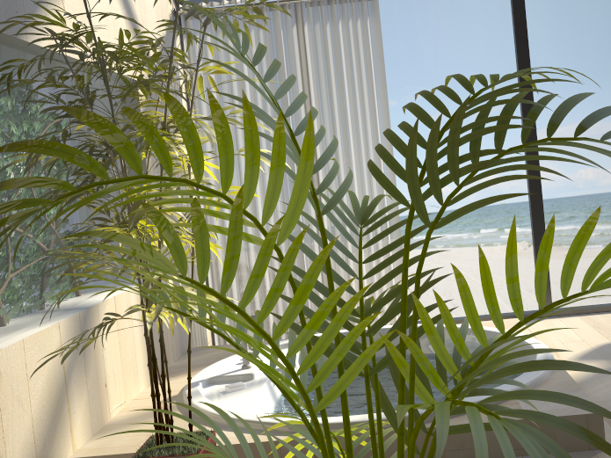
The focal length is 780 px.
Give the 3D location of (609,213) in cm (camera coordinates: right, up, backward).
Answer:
(572, 29, -1428)

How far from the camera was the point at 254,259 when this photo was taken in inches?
188

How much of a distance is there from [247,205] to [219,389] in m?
2.53

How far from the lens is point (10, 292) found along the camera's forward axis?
256 centimetres

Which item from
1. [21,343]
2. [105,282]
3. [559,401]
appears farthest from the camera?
[105,282]

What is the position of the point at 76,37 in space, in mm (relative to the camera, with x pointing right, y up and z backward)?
(-588, 495, -2036)

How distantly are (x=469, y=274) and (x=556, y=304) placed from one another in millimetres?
14236

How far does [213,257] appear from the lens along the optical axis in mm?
4785

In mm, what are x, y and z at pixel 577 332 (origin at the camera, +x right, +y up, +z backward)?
(1500, -574, -4232)

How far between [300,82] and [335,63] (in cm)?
24

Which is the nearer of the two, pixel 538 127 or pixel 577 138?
pixel 577 138

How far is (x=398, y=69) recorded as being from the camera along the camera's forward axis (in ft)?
48.3

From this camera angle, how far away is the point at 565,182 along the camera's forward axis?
1444 centimetres

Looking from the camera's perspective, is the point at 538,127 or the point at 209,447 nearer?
the point at 209,447

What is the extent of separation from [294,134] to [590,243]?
14311mm

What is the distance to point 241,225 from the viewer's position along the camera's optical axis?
0.88 m

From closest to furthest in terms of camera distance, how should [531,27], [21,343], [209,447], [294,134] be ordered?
[209,447] → [294,134] → [21,343] → [531,27]

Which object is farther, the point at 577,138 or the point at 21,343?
the point at 21,343

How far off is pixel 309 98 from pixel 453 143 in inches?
140

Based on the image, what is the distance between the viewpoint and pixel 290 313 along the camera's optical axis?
0.98 meters

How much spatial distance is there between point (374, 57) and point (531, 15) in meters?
10.9

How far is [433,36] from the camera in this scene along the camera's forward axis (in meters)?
14.6

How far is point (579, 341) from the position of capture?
4.03m
